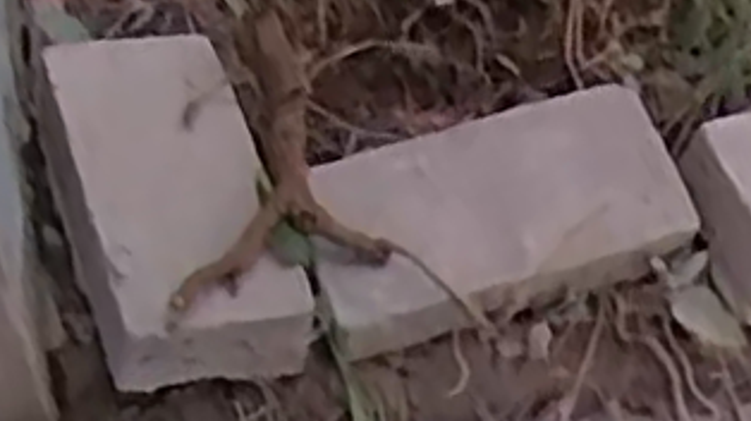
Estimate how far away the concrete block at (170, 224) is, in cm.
65.9
